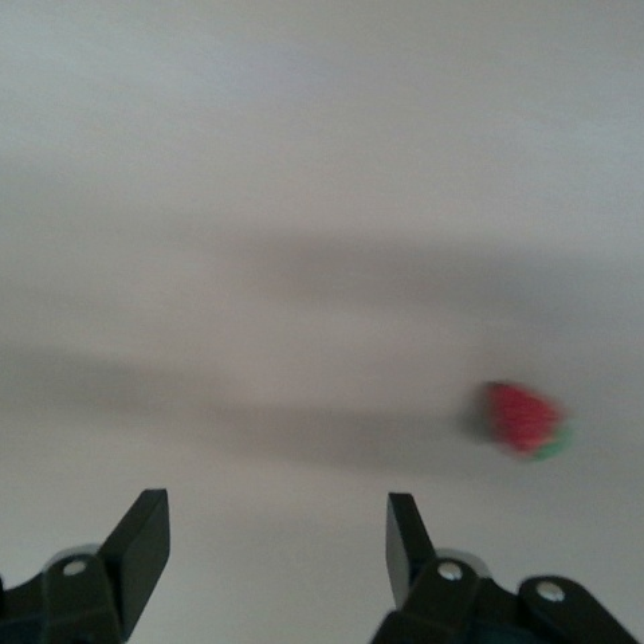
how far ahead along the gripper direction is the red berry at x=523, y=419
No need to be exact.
8 centimeters
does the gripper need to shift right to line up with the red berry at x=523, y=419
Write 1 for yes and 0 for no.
1
